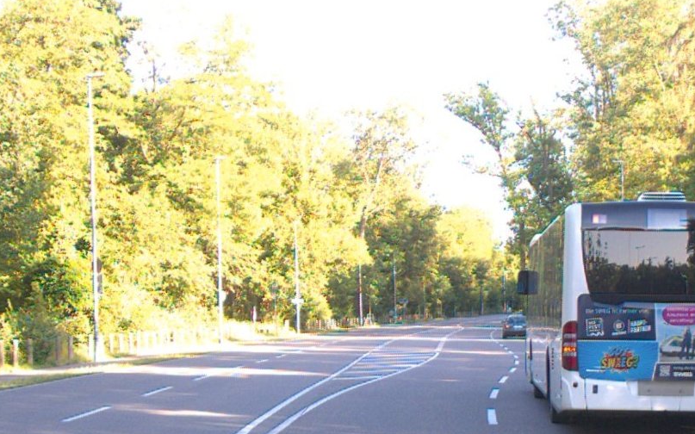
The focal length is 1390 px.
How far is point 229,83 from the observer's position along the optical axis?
80087mm

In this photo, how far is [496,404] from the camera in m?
24.3

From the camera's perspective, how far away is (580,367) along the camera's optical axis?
53.7ft

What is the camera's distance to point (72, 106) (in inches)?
2543

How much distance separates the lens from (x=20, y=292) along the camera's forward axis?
184ft

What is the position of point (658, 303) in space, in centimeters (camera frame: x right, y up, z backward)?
(367, -97, -1632)

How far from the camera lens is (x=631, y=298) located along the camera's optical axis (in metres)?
16.3

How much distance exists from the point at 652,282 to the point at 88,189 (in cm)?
4784

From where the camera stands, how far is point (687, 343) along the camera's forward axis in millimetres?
16292

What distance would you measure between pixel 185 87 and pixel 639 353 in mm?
63644

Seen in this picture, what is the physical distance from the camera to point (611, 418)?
1708 cm

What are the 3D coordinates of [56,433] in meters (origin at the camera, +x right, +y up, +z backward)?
(-3.77, -2.68, -17.95)

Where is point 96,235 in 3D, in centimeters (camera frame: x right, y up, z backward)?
(-932, -68, -5185)

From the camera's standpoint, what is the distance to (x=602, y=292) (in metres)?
16.4

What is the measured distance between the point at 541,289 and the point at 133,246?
3867 cm

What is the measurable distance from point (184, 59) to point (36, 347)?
36427mm
